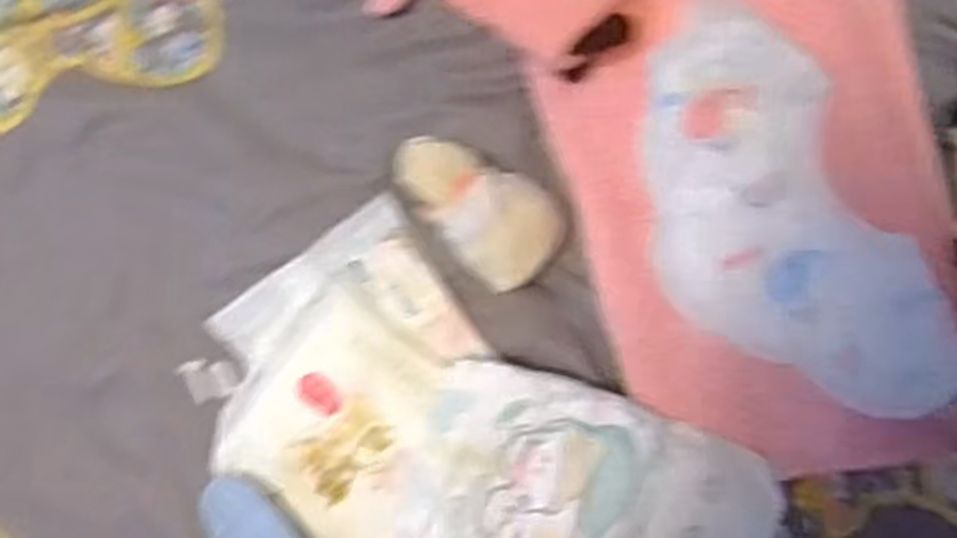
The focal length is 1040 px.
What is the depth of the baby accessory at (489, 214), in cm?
60.3
